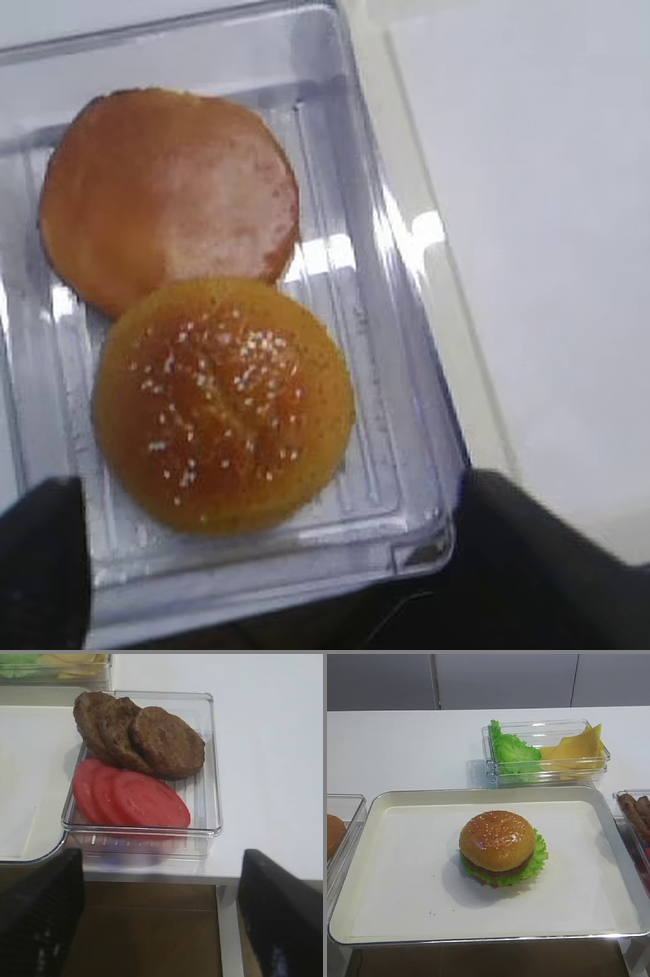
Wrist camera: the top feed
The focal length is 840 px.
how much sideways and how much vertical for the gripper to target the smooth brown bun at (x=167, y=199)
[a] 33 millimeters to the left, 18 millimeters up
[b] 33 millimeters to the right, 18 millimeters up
a
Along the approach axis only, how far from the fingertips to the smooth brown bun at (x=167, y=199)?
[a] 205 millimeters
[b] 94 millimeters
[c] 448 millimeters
a
